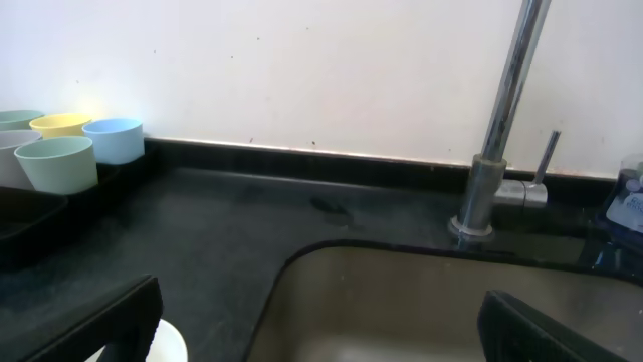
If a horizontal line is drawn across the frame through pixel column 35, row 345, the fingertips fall above it.
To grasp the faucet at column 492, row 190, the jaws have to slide right.
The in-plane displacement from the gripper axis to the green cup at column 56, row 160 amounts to 12 inches to the left and 3 inches down.
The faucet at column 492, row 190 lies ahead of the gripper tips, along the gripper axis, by 10 inches.
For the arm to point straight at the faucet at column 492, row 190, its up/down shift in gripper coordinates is 4 inches down.
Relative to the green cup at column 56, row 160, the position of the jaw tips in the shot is lower.
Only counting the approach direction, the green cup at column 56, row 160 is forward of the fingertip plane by 11 inches.
